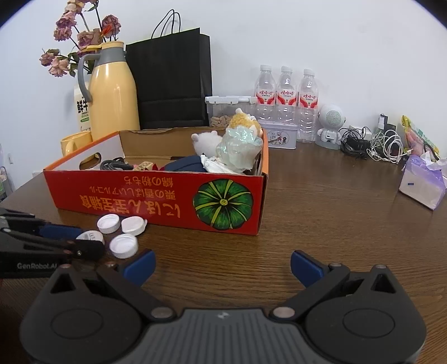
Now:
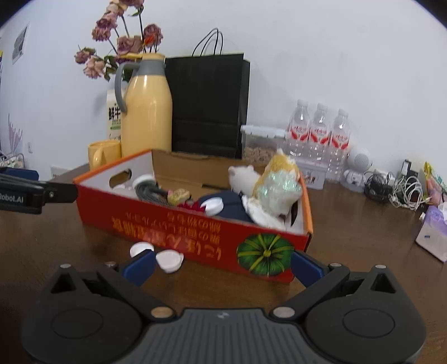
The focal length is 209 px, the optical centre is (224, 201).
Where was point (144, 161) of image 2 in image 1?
[112, 144]
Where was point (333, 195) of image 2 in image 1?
[307, 153]
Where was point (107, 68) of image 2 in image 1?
[72, 64]
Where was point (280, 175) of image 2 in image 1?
[237, 130]
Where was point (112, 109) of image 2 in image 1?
[80, 102]
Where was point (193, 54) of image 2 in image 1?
[152, 36]
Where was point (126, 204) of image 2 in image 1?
[89, 178]
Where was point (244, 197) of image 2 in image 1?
[202, 156]
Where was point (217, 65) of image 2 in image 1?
[175, 43]
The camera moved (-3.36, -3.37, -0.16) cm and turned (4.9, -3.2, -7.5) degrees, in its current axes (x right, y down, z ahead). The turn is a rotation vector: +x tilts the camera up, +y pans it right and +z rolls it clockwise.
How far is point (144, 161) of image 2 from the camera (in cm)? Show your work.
Same point in image 1: (112, 144)
Lens distortion: too large to triangulate
Estimated depth ≈ 42.9 cm
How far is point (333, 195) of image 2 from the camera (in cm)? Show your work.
Same point in image 1: (307, 153)
Lens distortion: too large to triangulate
Estimated depth ≈ 48.8 cm
